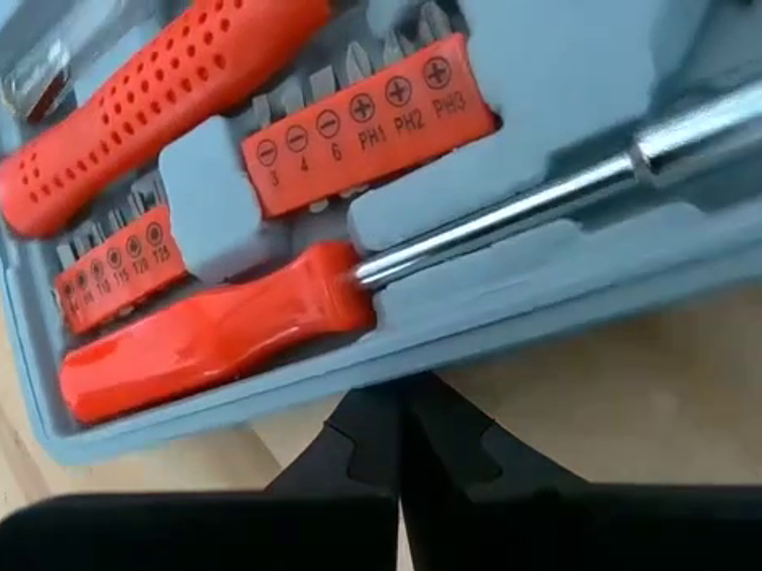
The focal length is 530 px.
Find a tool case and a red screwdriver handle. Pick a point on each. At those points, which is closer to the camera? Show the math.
Tool case: pixel (586, 65), depth ~ 7.5 cm
Red screwdriver handle: pixel (206, 340), depth ~ 10.4 cm
Comparison: 7.5 < 10.4
Closer to the camera: tool case
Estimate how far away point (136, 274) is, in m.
0.119
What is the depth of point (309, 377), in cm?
9.1
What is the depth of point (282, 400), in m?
0.094
